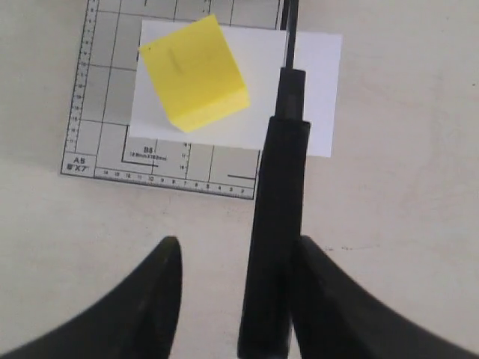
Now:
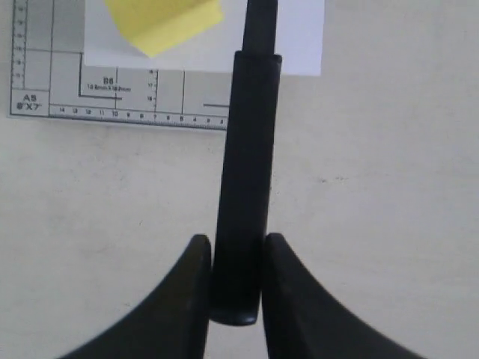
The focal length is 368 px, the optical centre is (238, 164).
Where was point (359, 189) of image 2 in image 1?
[364, 260]
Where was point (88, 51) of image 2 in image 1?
[134, 123]
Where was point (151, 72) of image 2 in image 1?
[185, 144]
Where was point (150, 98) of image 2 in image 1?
[182, 167]
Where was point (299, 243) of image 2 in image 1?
hidden
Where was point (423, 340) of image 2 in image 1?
out of view
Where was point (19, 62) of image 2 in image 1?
[73, 130]
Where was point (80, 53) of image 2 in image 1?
[126, 125]
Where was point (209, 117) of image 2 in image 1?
[231, 186]
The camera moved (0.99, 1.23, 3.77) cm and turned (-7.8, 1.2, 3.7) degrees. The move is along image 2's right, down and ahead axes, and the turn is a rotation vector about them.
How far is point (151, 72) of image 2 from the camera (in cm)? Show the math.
Match in image 1: (185, 144)
Lens distortion: small
With the camera's turn undone = (185, 144) rotated by (7.8, -1.2, -3.7) degrees = (173, 97)
Shift in y = 97 - 72 = 25 px
Pixels from centre = 97 - 164 = -67 px
Depth = (focal length · move down - pixels from centre · move ahead) / shift = (368 · 1.23 - (-67) · 3.77) / 25 = (452.64 - (-252.59)) / 25 = 705.23 / 25 = 28.2 cm
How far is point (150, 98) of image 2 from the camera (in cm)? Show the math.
Match in image 1: (182, 167)
Lens distortion: small
With the camera's turn undone = (182, 167) rotated by (7.8, -1.2, -3.7) degrees = (172, 121)
Shift in y = 121 - 98 = 23 px
Pixels from centre = 121 - 164 = -43 px
Depth = (focal length · move down - pixels from centre · move ahead) / shift = (368 · 1.23 - (-43) · 3.77) / 23 = (452.64 - (-162.11)) / 23 = 614.75 / 23 = 26.7 cm
